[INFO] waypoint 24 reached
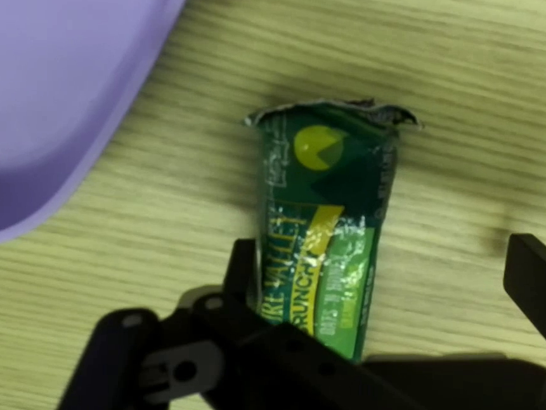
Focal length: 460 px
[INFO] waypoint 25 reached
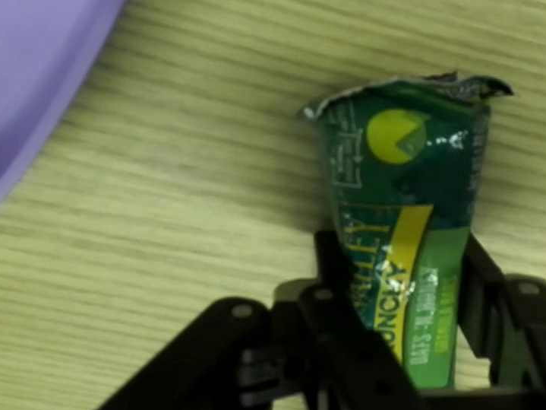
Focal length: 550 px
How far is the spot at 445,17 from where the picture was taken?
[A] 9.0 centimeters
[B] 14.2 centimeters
B
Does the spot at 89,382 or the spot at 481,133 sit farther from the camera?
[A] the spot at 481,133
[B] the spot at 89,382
B
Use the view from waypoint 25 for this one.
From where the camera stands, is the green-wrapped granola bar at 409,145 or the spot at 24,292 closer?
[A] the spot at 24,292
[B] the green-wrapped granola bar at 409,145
B
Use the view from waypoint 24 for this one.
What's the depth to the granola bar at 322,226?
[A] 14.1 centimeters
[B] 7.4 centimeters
A
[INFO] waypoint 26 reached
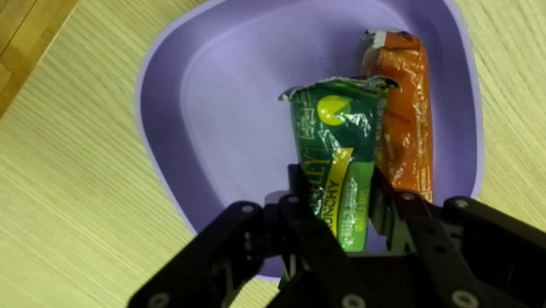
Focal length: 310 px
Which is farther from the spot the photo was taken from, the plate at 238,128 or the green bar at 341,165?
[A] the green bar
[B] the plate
B
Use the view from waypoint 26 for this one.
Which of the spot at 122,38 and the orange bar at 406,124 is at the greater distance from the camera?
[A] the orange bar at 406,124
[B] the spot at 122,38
B
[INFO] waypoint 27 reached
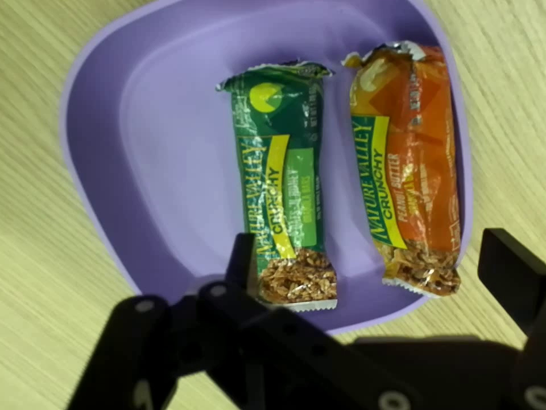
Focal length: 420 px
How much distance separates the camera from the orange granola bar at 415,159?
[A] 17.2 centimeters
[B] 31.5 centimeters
A
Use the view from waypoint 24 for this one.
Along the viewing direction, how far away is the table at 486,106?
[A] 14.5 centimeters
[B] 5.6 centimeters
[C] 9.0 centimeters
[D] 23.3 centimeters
A
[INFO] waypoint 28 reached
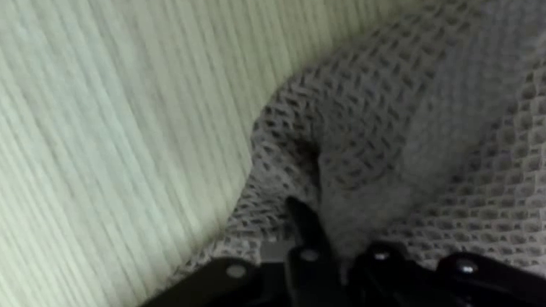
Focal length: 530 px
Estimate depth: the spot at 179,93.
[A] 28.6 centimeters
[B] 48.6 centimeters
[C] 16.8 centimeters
C
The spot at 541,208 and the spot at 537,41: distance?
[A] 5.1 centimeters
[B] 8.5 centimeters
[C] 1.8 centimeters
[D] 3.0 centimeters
A
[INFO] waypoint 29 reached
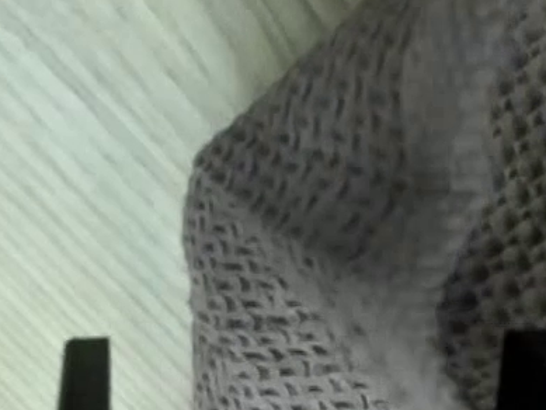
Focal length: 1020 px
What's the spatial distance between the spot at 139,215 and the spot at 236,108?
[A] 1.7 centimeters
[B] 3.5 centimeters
B
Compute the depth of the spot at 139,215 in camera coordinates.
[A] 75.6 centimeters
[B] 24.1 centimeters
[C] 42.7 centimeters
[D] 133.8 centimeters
B
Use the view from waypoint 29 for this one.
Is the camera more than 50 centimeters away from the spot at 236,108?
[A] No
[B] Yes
A
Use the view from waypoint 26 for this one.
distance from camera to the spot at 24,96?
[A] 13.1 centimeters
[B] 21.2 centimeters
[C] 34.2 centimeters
B
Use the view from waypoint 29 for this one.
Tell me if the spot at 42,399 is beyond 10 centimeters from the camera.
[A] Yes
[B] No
A
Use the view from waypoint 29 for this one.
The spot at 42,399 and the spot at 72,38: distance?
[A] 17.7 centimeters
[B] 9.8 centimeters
B
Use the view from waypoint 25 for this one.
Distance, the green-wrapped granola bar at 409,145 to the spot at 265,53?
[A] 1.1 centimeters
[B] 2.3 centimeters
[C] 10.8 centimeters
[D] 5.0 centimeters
D
